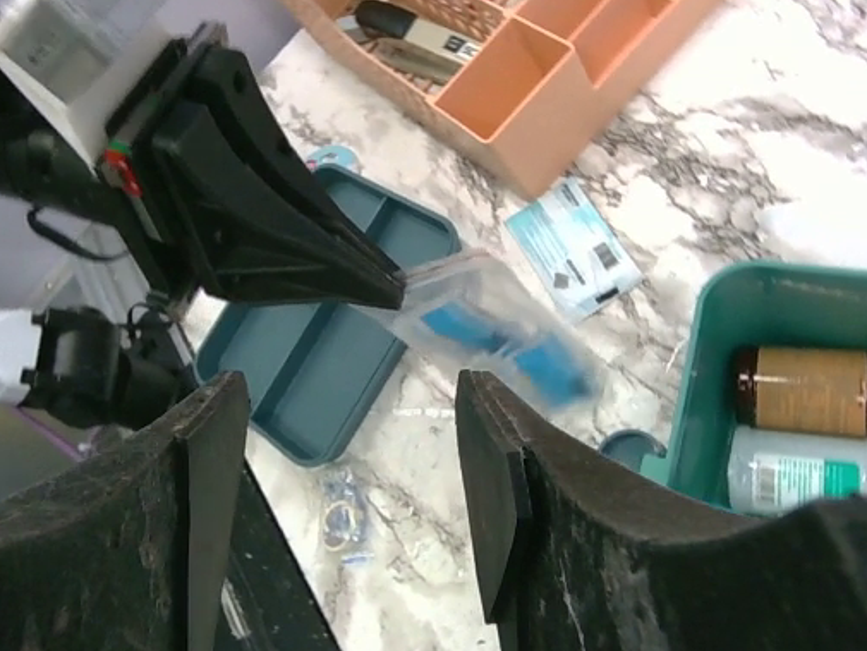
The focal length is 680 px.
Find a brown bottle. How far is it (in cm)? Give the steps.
Position in the image: (788, 389)
Opposite edges: (829, 434), (832, 352)
Size in pixels = sqrt((832 - 829)^2 + (434 - 352)^2) = 82 px
True size: about 4.1 cm
Depth = focal length * true size / size in pixels = 680 * 4.1 / 82 = 34.0 cm
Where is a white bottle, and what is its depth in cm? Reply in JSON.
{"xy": [778, 473], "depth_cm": 32.8}
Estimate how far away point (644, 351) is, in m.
0.429
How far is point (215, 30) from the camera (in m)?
0.255
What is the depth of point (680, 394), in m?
0.292
